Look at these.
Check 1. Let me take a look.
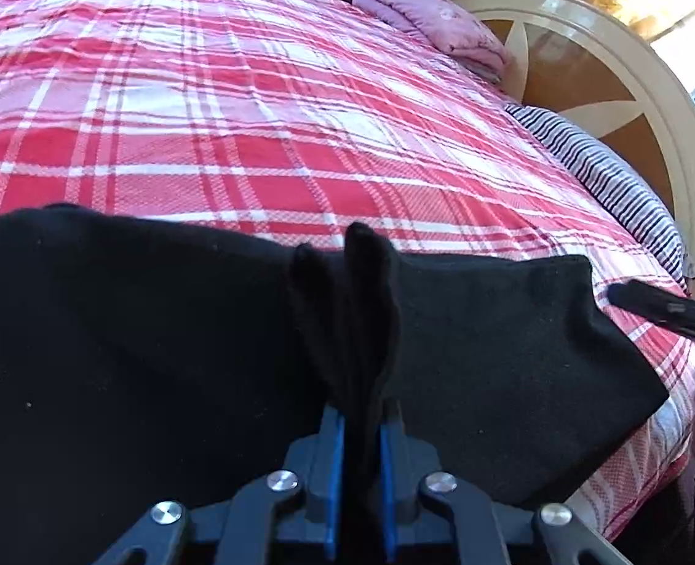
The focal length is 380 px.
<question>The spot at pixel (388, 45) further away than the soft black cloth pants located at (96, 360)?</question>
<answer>Yes.</answer>
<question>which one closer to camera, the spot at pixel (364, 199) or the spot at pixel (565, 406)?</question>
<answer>The spot at pixel (565, 406).</answer>
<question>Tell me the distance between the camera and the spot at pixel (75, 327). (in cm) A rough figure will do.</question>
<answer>9 cm.</answer>
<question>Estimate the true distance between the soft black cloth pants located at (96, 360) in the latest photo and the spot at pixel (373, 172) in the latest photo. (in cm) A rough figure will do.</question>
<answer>21 cm.</answer>
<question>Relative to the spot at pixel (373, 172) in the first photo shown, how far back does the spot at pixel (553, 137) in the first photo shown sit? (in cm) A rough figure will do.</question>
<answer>52 cm.</answer>
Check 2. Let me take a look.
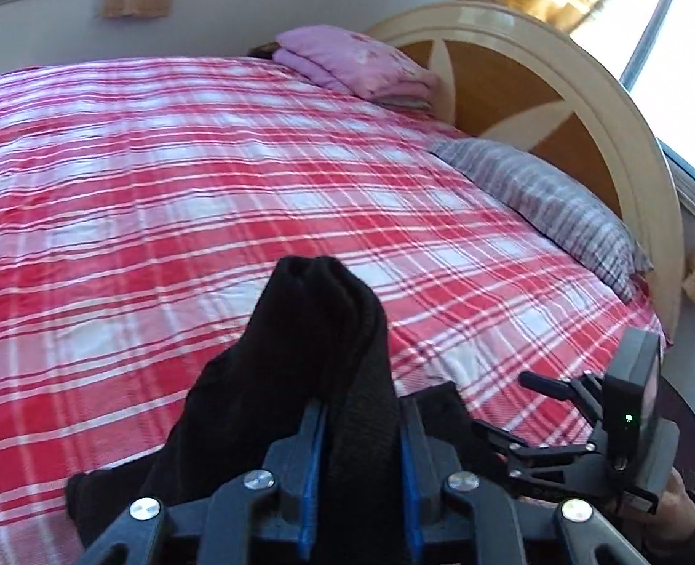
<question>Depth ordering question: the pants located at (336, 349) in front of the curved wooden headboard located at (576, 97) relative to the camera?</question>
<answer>Yes.</answer>
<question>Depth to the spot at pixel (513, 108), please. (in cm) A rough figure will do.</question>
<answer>107 cm.</answer>
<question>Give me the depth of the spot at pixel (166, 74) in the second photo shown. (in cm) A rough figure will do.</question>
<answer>88 cm.</answer>
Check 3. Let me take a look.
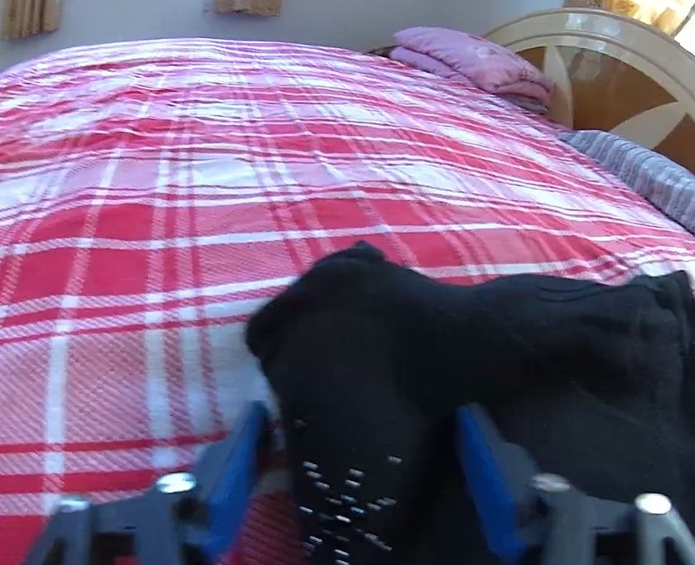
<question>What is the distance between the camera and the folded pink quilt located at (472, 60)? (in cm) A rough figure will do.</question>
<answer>103 cm.</answer>
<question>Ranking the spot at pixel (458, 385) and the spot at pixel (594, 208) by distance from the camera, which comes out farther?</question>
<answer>The spot at pixel (594, 208).</answer>
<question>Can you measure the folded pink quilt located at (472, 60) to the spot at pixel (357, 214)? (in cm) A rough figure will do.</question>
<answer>114 cm.</answer>
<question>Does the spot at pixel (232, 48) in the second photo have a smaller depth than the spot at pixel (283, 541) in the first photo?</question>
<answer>No.</answer>
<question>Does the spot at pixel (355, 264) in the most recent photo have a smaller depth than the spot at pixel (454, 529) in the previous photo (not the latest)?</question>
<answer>No.</answer>
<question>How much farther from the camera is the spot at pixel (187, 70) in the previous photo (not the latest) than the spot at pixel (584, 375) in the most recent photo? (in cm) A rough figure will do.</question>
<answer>83 cm.</answer>
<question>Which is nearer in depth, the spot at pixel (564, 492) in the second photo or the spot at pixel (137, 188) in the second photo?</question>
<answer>The spot at pixel (564, 492) in the second photo.</answer>
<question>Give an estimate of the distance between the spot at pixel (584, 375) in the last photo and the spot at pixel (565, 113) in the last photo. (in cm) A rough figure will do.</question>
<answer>141 cm.</answer>
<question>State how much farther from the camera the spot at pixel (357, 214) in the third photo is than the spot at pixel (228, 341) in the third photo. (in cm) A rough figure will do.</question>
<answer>8 cm.</answer>
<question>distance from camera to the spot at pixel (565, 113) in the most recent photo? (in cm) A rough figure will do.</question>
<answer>113 cm.</answer>
